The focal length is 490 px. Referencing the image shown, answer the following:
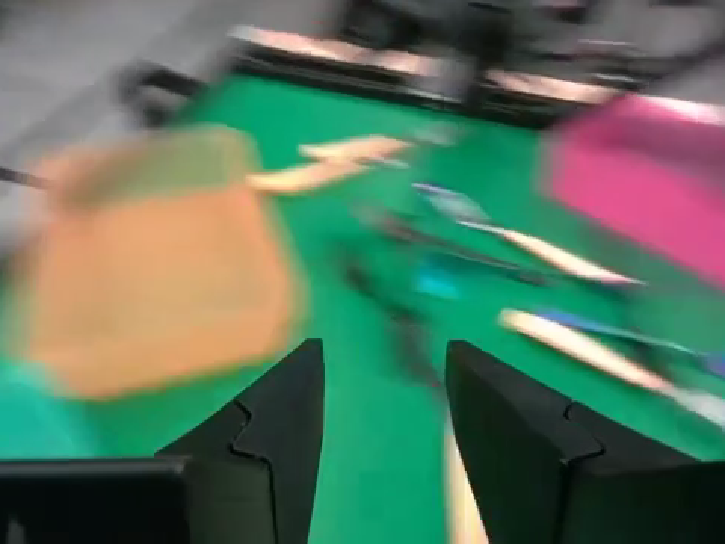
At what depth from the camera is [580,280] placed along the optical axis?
47.2 cm

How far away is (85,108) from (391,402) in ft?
7.923

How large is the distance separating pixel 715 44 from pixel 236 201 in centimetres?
57.7

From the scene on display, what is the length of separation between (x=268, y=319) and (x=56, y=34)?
3319 mm

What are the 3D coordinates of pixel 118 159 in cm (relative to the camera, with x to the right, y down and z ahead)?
(-24.2, -11.1, 47.2)

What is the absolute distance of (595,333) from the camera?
0.428 meters

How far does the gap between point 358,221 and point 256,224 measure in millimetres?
111

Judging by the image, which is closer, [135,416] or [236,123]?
[135,416]

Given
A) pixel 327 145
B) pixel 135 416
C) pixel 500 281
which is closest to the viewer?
pixel 135 416

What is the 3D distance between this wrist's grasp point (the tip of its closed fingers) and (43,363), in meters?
0.273

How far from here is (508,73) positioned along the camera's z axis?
750 mm

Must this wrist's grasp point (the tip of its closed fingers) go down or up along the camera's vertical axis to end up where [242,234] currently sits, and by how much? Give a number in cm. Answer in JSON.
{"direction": "up", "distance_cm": 5.6}

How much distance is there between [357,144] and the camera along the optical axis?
609 mm

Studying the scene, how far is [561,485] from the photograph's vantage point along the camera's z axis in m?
0.062

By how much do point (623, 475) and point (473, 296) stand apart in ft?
1.318

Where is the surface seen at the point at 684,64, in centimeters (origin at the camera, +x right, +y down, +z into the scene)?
(38.7, -25.0, 60.3)

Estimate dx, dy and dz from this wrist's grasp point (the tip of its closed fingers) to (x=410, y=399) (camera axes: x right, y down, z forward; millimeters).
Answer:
(30, 75, 256)

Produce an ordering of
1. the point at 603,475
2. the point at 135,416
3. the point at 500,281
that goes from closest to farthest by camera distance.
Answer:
the point at 603,475, the point at 135,416, the point at 500,281

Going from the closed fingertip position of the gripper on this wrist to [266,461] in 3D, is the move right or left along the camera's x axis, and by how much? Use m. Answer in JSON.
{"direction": "left", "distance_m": 0.016}

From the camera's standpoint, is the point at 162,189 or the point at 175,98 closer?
the point at 162,189

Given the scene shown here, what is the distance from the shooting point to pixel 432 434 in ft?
1.141

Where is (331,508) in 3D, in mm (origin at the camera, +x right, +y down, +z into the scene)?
(-20, 149, 306)

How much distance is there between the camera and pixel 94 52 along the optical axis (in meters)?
2.647

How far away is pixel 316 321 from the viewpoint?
1.348ft

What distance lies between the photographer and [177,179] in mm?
509

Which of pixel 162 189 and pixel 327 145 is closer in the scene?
pixel 162 189

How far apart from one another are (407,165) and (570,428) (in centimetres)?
54.2
